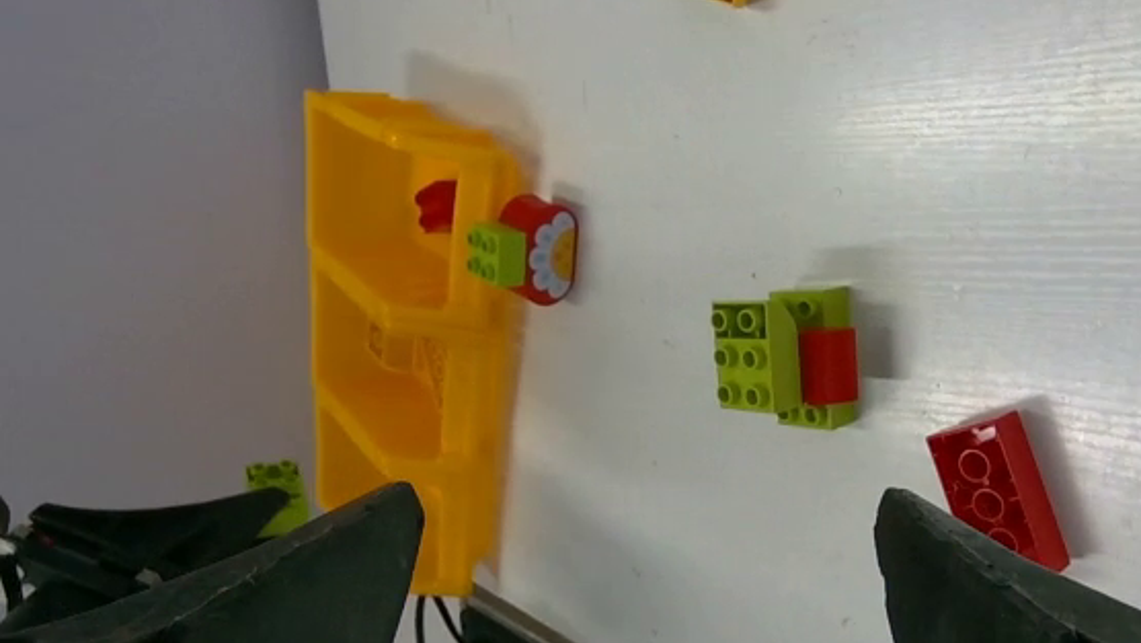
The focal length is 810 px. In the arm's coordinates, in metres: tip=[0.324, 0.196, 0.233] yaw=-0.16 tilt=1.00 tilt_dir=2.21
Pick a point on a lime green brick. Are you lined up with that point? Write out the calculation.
Lime green brick: at (817, 307)
Going straight down, the gripper lands at: (1111, 357)
Offset right in the picture ≈ -0.115 m
Offset up in the picture ≈ 0.010 m
Picture right, in the arm's axes = (cos(yaw), sin(yaw)) = (cos(-0.16), sin(-0.16)) = (0.987, -0.159)
Picture up, in the arm's axes = (-sin(yaw), cos(yaw)) = (0.159, 0.987)
Move = offset right · picture right + offset up · picture up = -0.115 · (0.987, -0.159) + 0.010 · (0.159, 0.987) = (-0.112, 0.028) m
Goal = tip + move = (0.324, 0.196) + (-0.112, 0.028) = (0.212, 0.224) m
Length of the move = √((-0.112)² + 0.028²) = 0.115 m
Lined up (within 0.02 m)? 0.115 ≥ 0.02, so no
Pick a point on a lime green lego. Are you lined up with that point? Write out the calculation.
Lime green lego: at (495, 245)
Going straight down, the gripper lands at: (1111, 357)
Offset right in the picture ≈ -0.315 m
Offset up in the picture ≈ 0.030 m
Picture right, in the arm's axes = (cos(yaw), sin(yaw)) = (cos(-0.16), sin(-0.16)) = (0.987, -0.159)
Picture up, in the arm's axes = (-sin(yaw), cos(yaw)) = (0.159, 0.987)
Move = offset right · picture right + offset up · picture up = -0.315 · (0.987, -0.159) + 0.030 · (0.159, 0.987) = (-0.306, 0.080) m
Goal = tip + move = (0.324, 0.196) + (-0.306, 0.080) = (0.018, 0.276) m
Length of the move = √((-0.306)² + 0.080²) = 0.316 m
Lined up (within 0.02 m)? 0.316 ≥ 0.02, so no
